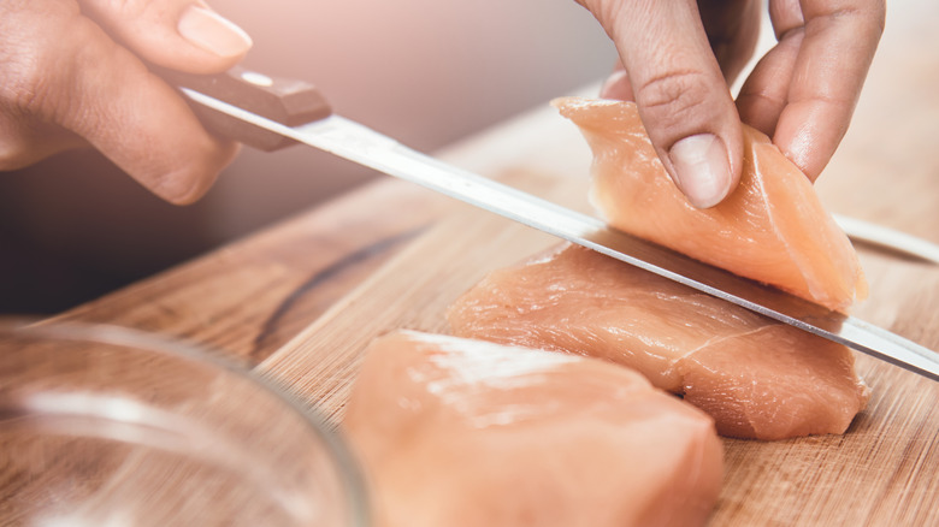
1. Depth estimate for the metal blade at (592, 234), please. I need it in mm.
234 millimeters
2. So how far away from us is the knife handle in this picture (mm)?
238 millimeters
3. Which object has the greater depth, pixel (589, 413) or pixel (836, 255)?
pixel (836, 255)
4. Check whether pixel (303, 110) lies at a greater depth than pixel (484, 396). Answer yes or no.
yes
